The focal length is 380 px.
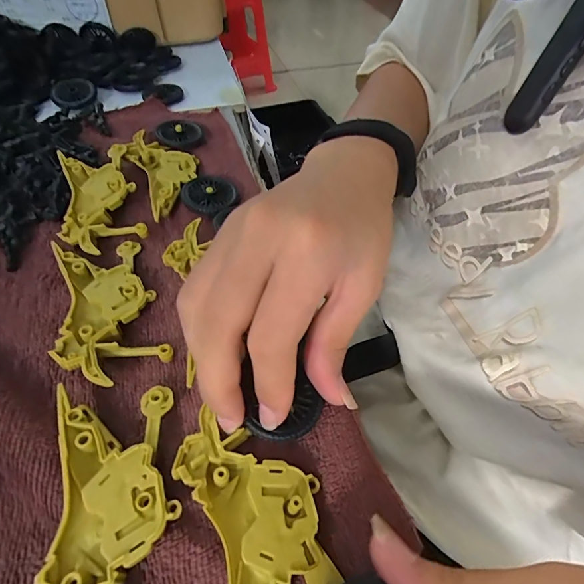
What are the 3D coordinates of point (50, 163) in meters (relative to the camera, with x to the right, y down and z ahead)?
(-0.180, -0.096, 0.280)

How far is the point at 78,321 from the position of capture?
0.634 ft

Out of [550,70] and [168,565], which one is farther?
[550,70]

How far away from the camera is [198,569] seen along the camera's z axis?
13.4 centimetres

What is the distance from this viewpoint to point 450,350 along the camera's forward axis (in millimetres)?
212

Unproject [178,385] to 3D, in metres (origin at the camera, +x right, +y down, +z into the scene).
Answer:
(-0.054, 0.045, 0.181)

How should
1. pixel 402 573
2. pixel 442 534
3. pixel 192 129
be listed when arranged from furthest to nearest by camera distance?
pixel 192 129
pixel 442 534
pixel 402 573

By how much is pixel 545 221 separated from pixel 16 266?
292mm

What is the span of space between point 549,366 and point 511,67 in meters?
0.140

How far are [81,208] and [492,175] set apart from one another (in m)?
0.249

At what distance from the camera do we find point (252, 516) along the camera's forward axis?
0.145 meters

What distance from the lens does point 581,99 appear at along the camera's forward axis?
158 millimetres

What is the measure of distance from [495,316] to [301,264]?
13.3 cm

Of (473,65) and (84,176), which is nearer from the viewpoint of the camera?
(473,65)

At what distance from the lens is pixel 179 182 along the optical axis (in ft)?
0.884

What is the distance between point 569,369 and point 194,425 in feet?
0.541

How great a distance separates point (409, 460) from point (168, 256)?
207mm

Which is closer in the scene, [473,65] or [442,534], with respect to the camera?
[473,65]

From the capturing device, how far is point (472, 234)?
0.721 ft

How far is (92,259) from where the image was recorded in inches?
8.90

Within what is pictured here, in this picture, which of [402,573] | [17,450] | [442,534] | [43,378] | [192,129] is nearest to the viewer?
[402,573]

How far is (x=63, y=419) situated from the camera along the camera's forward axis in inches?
6.20

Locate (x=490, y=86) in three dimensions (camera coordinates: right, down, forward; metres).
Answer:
(0.098, -0.102, 0.187)
